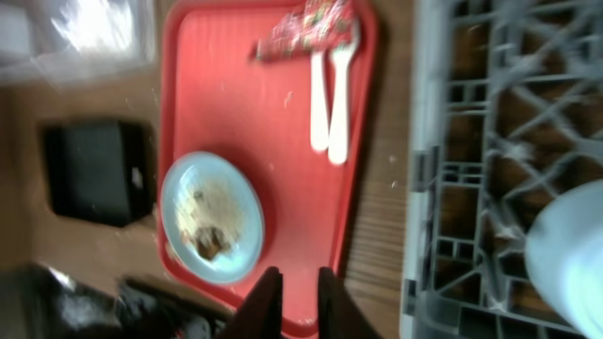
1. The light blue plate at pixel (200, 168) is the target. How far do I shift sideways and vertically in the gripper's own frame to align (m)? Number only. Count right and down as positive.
(-0.139, +0.105)
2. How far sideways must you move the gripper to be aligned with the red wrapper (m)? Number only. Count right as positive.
+0.015
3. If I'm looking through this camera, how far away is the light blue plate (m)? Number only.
0.425
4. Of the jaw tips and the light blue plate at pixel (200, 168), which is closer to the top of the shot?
the light blue plate at pixel (200, 168)
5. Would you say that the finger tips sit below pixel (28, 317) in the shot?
no
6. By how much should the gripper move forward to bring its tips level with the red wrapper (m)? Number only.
0.278
